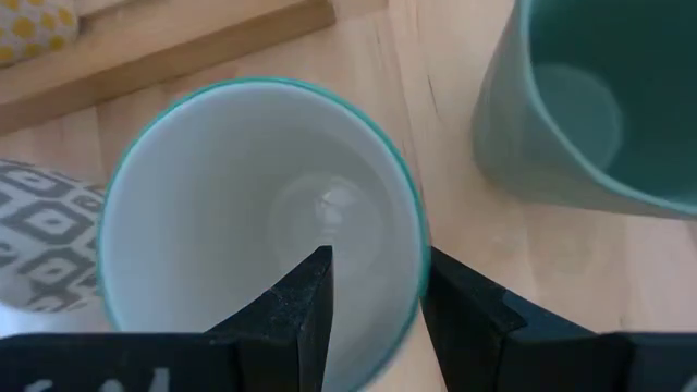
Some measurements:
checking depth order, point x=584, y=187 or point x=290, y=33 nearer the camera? Point x=584, y=187
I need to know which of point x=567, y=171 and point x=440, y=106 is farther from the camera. Point x=440, y=106
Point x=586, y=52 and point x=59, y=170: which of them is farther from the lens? Point x=59, y=170
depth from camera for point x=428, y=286 0.094 m
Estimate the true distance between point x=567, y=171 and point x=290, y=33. 0.156 m
